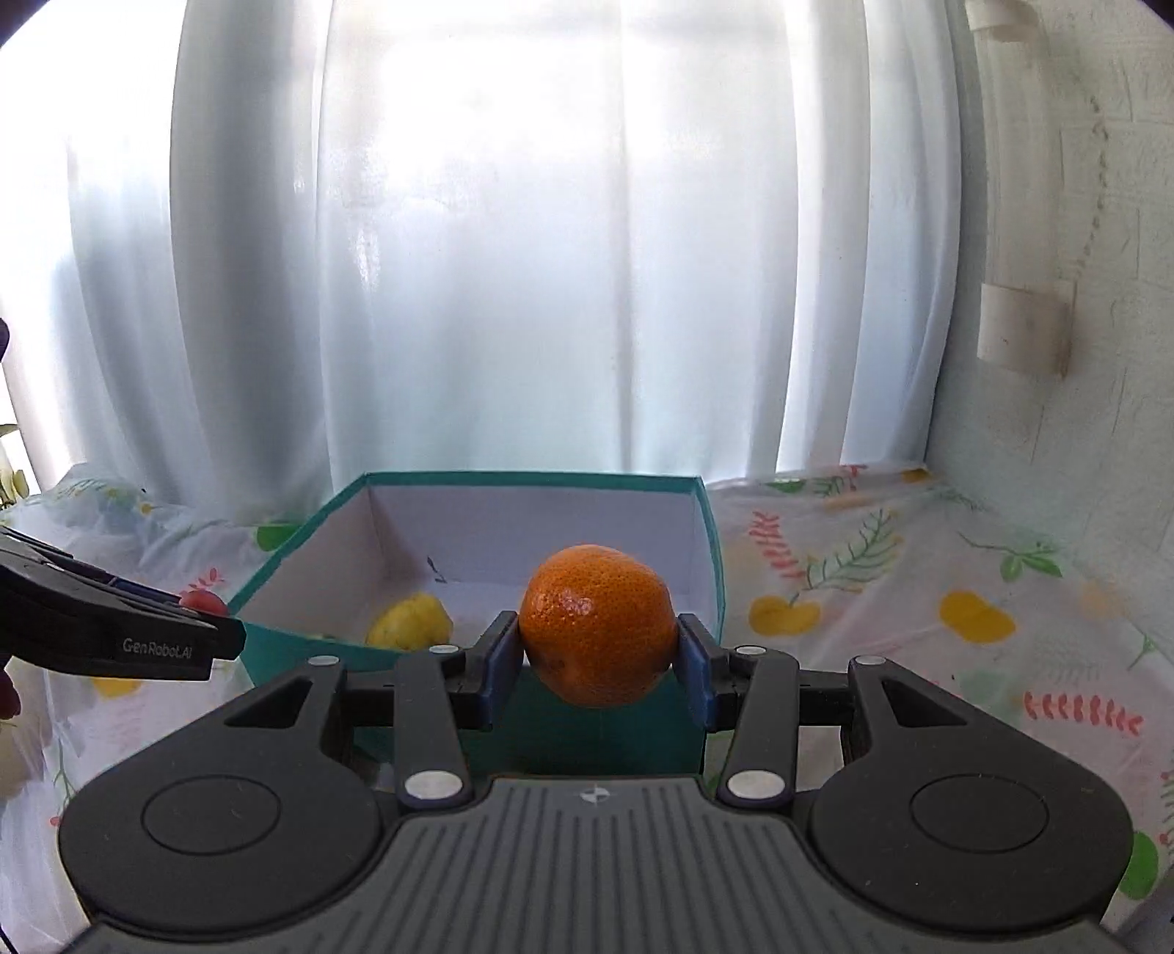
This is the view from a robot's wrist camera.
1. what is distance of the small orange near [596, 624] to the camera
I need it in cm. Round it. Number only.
12
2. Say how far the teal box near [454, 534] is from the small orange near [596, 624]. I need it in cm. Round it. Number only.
37
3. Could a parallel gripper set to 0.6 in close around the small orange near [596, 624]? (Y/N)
N
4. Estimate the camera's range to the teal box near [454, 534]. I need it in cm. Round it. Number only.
46
